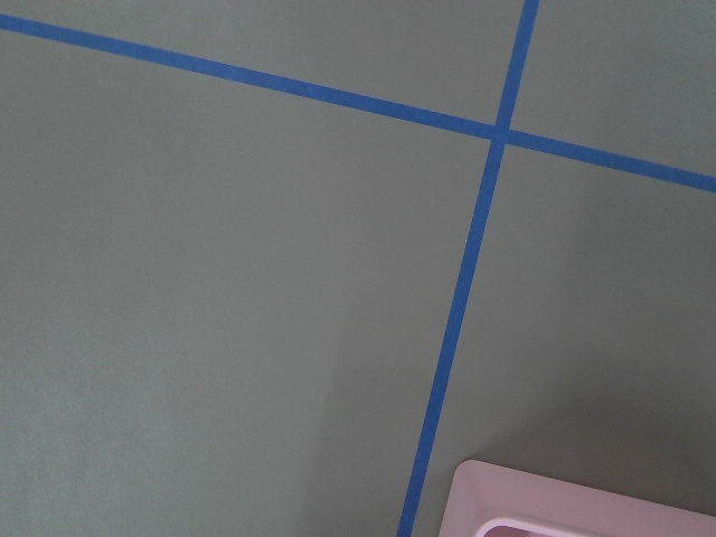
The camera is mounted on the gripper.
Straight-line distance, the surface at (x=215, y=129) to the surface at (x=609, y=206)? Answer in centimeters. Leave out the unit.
27.5

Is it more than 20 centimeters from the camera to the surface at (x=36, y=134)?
Yes.

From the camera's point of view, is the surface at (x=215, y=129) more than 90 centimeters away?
No.

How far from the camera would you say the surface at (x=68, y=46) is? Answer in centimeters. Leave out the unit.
35.7

